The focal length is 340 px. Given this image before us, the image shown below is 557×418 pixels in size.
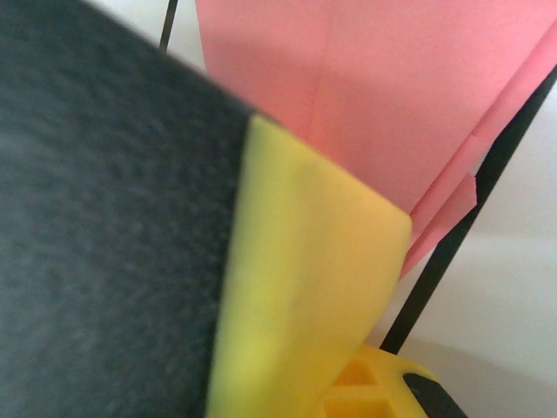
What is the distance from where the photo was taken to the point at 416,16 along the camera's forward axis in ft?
0.213

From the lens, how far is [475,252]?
0.068 meters

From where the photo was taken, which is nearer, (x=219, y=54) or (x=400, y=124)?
(x=400, y=124)

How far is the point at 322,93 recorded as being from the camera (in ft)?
0.254

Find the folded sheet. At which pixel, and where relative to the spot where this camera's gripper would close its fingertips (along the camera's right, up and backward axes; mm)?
[375, 95], offset (18, 59, 23)

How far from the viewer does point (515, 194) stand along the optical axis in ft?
0.209

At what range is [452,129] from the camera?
6.4cm

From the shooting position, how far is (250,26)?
0.288ft

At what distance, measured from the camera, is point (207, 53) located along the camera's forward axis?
97mm

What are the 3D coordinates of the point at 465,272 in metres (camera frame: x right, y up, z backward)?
(0.038, -0.012, -0.070)

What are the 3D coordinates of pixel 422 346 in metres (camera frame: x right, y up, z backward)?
(0.032, -0.029, -0.075)

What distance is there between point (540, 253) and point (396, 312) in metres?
0.030

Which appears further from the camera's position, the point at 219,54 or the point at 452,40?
the point at 219,54

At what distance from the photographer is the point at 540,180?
0.202ft

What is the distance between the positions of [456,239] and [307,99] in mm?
45

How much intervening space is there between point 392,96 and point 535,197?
0.106 ft

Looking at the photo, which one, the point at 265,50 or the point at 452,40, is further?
the point at 265,50

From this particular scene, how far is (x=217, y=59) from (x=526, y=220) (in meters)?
0.083
